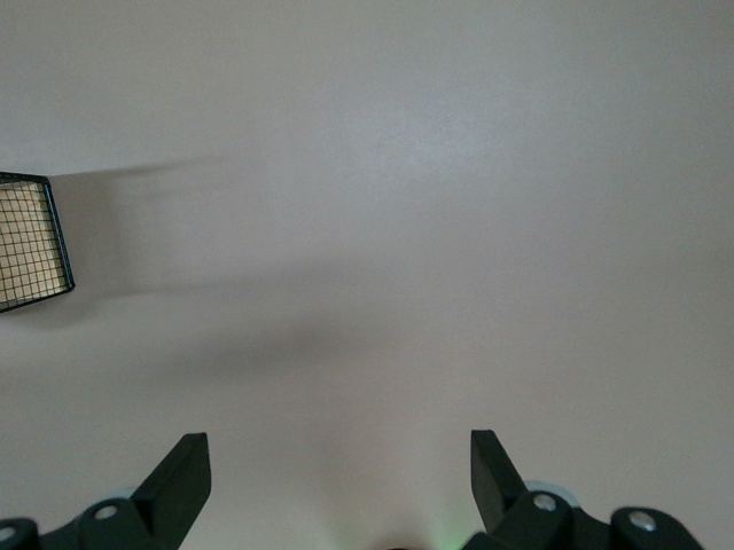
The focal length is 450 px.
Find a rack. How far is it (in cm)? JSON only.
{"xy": [29, 241], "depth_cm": 58.5}
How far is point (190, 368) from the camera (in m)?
0.645
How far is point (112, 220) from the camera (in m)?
0.606
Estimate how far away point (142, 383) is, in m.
0.648
